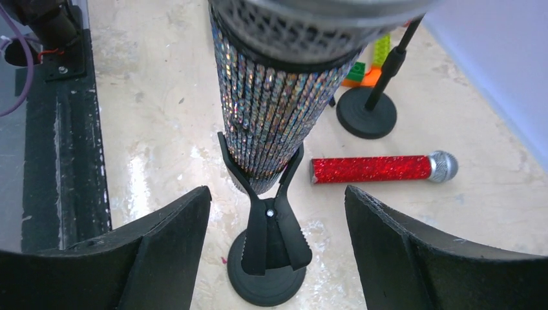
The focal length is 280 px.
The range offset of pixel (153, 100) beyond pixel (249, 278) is 13.6 cm.
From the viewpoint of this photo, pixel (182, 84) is 52.7 cm away.
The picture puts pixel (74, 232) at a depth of 39.2 cm.
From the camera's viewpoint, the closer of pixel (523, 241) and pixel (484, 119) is pixel (523, 241).
